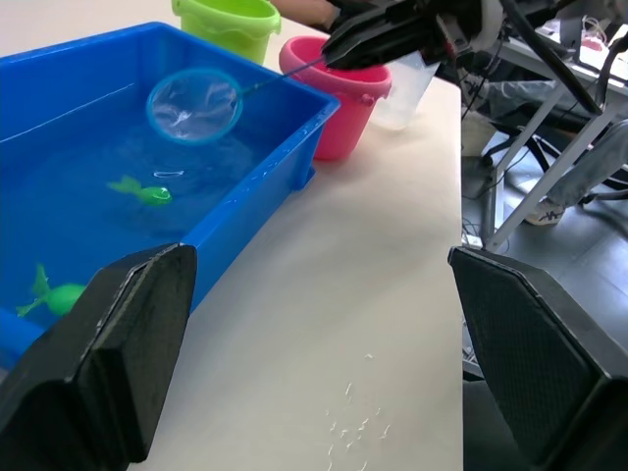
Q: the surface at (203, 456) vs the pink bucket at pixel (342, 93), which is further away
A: That's the pink bucket at pixel (342, 93).
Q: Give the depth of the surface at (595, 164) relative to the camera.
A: Close to 152.1 cm.
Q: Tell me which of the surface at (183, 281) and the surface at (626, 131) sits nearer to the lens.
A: That would be the surface at (183, 281).
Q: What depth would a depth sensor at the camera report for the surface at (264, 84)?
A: Close to 30.7 cm.
